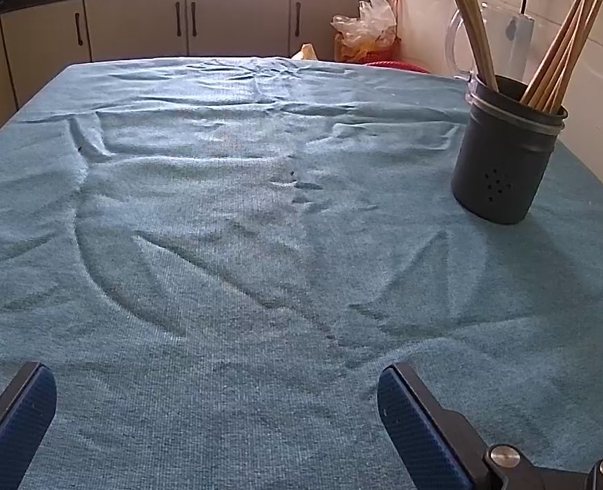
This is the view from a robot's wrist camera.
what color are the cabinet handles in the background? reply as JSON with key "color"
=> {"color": "black"}
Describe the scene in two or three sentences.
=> A table covered with a wrinkled blue cloth fills most of the view, with a dark container of wooden sticks on the right side and a clear pitcher behind it. Light cabinets and a plastic bag are visible in the background. Two gripper fingers with blue pads show at the bottom edge, with open space between them.
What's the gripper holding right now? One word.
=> nothing
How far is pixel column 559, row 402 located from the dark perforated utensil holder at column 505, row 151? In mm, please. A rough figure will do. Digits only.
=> 180
